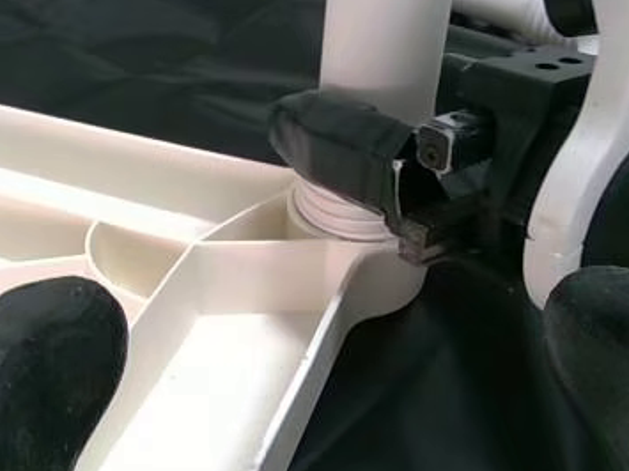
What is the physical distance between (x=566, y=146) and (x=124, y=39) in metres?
0.322

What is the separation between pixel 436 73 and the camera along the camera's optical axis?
0.207m

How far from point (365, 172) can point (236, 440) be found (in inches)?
3.07

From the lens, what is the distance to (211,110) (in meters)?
0.360

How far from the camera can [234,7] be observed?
1.530 ft

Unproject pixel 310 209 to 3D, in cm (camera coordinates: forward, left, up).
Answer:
(21.8, 0.1, 0.8)

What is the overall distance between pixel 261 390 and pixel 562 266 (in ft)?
0.290

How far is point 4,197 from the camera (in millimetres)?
233

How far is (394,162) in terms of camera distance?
177 millimetres

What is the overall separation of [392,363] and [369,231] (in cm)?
4.8

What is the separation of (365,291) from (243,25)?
26.9cm

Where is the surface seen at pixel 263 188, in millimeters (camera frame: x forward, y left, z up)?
(237, 17, 15)

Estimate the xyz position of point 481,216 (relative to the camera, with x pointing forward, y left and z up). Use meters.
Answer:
(0.188, -0.043, 0.005)

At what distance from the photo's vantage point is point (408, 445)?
21.1 centimetres

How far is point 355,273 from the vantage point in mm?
217

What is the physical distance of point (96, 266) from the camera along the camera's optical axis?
214 millimetres

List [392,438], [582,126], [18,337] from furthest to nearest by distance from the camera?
[392,438]
[582,126]
[18,337]

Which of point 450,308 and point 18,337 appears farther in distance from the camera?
point 450,308

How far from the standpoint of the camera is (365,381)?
0.746ft

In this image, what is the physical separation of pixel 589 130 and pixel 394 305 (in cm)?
10.0

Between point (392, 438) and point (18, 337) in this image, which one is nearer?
point (18, 337)

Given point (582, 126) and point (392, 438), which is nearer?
point (582, 126)

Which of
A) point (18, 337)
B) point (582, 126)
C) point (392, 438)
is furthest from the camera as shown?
point (392, 438)
